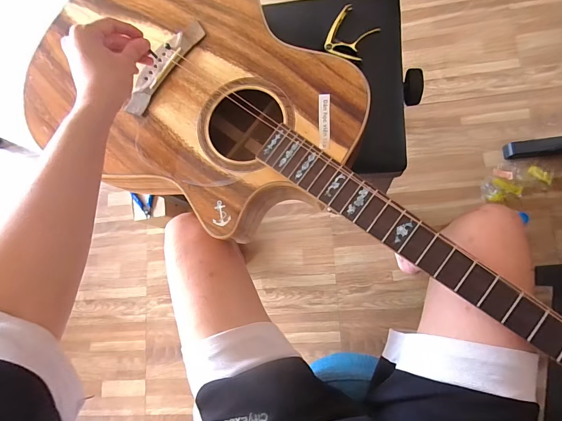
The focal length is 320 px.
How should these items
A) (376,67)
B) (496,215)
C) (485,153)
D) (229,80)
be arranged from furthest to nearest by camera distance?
(485,153), (376,67), (229,80), (496,215)

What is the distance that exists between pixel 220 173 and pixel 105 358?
2.952 ft

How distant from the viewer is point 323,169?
16.36 inches

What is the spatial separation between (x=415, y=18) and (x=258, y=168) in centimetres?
94.5

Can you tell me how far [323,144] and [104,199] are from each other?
3.230 ft

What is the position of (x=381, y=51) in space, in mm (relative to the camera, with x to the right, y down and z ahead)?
(166, -259, 532)

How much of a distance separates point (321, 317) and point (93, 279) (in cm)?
77.4

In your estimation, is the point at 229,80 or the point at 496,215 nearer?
the point at 496,215

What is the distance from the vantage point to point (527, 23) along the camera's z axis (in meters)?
0.93

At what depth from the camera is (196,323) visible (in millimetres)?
453

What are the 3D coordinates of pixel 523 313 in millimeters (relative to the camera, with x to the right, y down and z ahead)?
(272, 116, 346)

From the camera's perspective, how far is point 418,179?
3.234 ft

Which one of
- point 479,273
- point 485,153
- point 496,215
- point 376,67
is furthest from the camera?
point 485,153

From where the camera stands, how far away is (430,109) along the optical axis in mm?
986

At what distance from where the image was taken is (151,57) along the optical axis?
0.47 meters

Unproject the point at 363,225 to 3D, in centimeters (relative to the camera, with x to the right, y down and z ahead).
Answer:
(10.3, 1.9, 39.6)

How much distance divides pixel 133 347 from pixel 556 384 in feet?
3.45

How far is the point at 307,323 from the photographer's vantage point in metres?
0.93

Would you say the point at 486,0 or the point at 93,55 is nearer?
the point at 93,55

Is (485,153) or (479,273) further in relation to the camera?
(485,153)

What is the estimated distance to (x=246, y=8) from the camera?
47.4 centimetres

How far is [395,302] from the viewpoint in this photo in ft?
2.93

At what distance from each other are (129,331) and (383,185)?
2.888 feet
